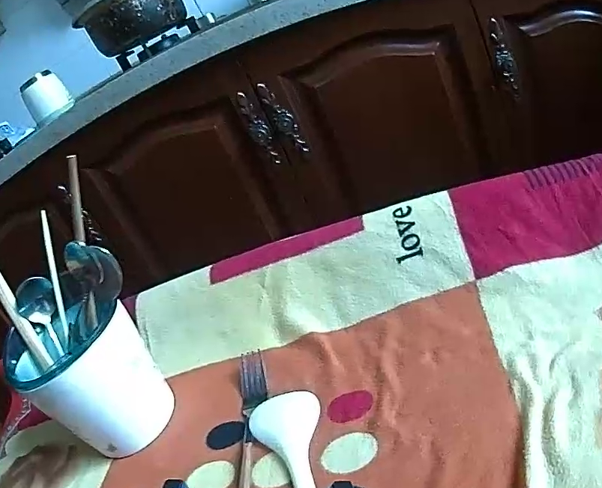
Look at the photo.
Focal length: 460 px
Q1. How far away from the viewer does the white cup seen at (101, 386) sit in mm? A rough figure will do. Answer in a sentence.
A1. Looking through the camera, the white cup seen at (101, 386) is about 320 millimeters away.

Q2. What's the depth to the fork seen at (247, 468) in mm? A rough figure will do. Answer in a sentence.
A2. The z-distance from the camera to the fork seen at (247, 468) is 298 millimeters.

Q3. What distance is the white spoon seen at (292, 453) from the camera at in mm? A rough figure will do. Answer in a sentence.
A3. The depth of the white spoon seen at (292, 453) is 295 millimeters.

